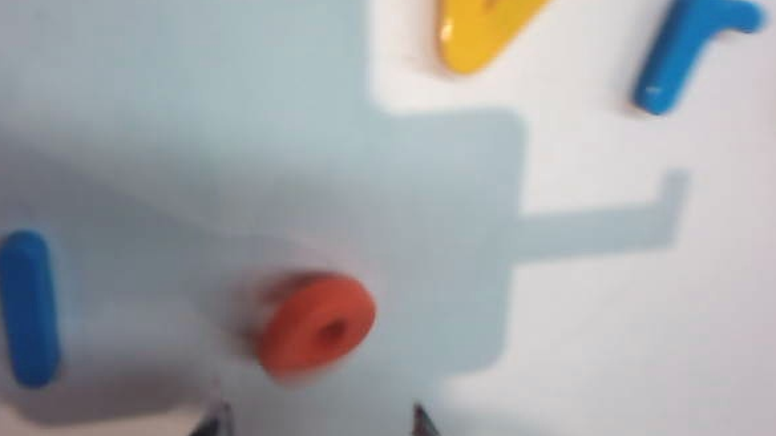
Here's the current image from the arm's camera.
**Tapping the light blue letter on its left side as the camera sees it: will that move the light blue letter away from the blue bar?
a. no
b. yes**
b

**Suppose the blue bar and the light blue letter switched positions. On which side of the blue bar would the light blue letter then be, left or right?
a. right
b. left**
b

